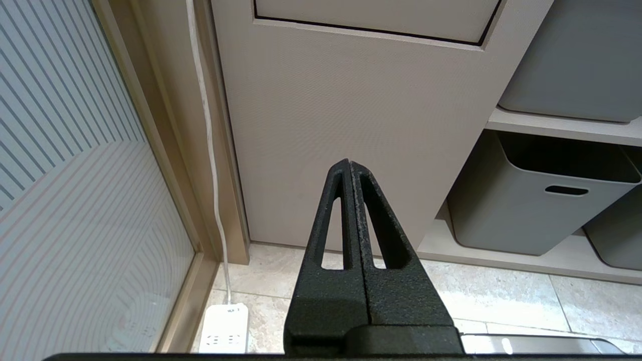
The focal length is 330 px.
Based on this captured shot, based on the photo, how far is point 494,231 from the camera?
774 millimetres

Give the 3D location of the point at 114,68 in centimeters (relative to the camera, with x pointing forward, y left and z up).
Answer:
(38.2, 23.8, 13.8)

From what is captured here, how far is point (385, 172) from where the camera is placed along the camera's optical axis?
0.62 m

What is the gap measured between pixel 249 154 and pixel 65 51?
1.118 feet

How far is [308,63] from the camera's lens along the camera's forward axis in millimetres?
467

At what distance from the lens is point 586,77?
1.542ft

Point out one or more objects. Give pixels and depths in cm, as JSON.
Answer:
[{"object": "built-in trash bin", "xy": [351, 126], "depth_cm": 54.4}]

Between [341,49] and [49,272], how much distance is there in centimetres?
42.2

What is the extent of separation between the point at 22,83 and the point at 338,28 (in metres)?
0.34

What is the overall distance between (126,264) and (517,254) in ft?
2.89

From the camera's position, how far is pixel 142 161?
1.538ft

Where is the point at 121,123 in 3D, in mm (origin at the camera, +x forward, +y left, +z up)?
(409, 246, 79)

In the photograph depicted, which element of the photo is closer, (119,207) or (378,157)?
(119,207)

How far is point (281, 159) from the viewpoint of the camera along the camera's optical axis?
2.044ft

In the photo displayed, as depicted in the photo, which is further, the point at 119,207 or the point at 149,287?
the point at 149,287

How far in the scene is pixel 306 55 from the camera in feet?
1.50

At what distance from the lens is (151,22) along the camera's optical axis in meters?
0.39

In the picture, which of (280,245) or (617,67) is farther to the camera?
(280,245)
